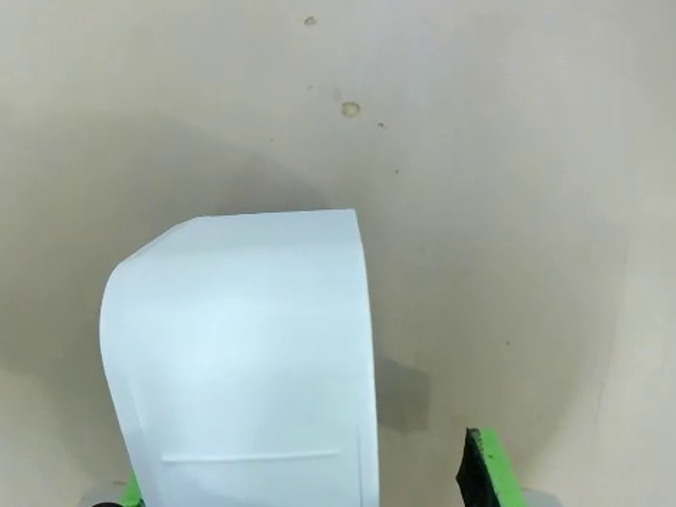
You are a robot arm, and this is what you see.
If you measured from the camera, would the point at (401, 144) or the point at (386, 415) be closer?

The point at (401, 144)

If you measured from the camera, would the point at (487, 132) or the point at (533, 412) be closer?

The point at (487, 132)

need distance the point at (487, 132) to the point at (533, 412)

95 millimeters

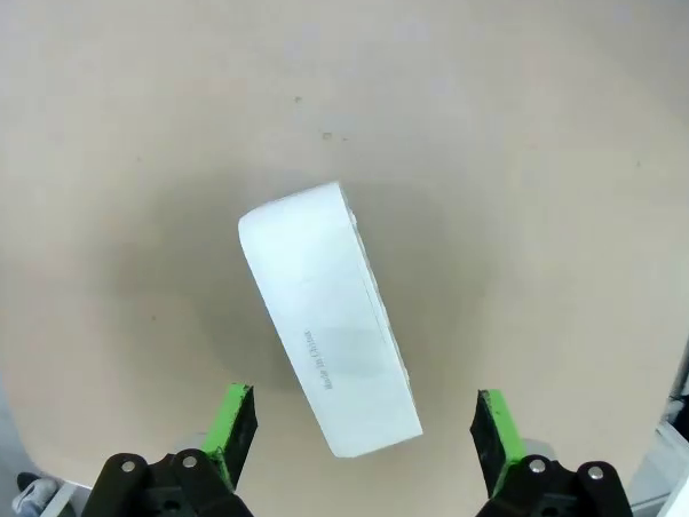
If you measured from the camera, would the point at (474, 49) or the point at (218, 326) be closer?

The point at (474, 49)

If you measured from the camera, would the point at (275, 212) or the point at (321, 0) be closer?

The point at (275, 212)

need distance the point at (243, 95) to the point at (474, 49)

139 millimeters

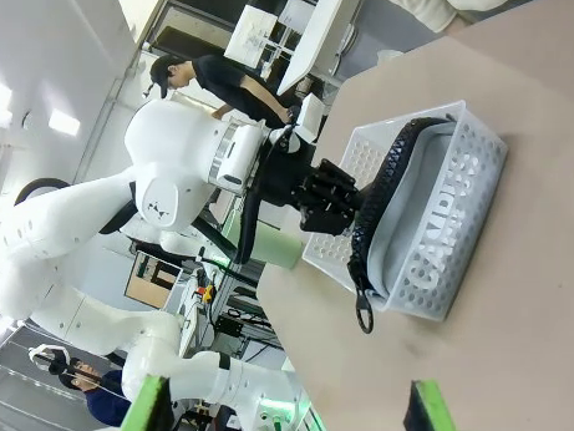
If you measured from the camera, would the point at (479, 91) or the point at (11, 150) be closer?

The point at (479, 91)

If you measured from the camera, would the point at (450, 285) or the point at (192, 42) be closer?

The point at (450, 285)

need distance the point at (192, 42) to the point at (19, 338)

4288 millimeters

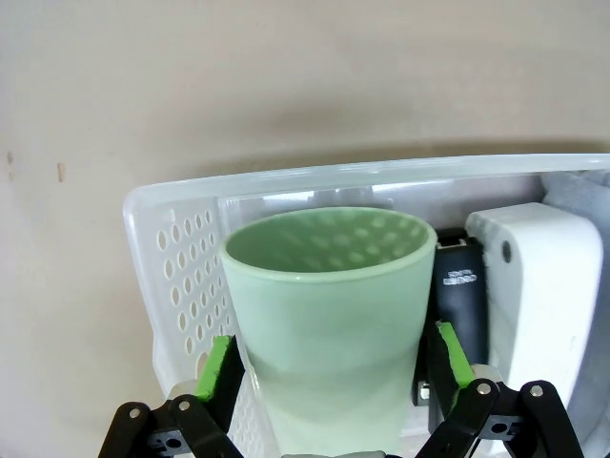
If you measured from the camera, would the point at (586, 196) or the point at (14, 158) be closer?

The point at (586, 196)

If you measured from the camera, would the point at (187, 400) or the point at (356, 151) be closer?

The point at (187, 400)

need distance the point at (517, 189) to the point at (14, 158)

343 millimeters

